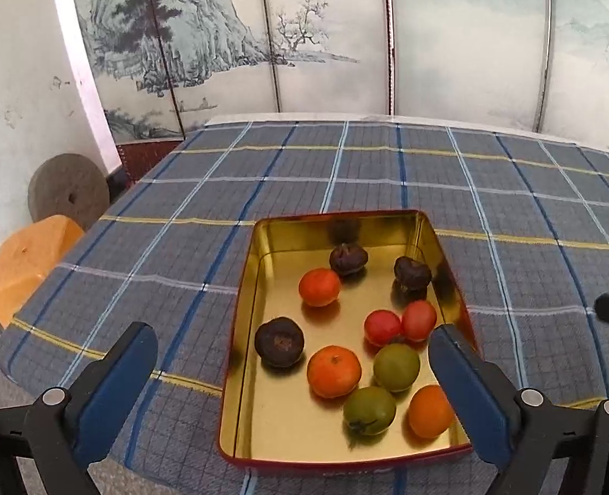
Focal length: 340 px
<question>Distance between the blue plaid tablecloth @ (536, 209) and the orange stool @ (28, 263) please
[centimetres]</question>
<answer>107.9 cm</answer>
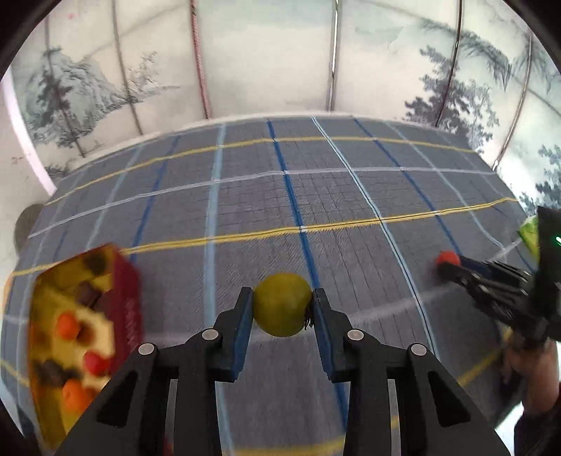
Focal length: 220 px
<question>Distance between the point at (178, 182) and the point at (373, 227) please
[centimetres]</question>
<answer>29.3 cm</answer>
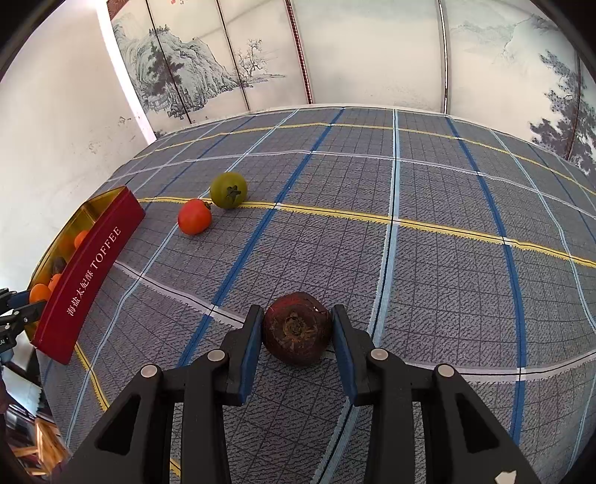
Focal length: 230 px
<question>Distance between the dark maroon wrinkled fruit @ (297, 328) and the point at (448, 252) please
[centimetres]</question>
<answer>12.3 cm</answer>
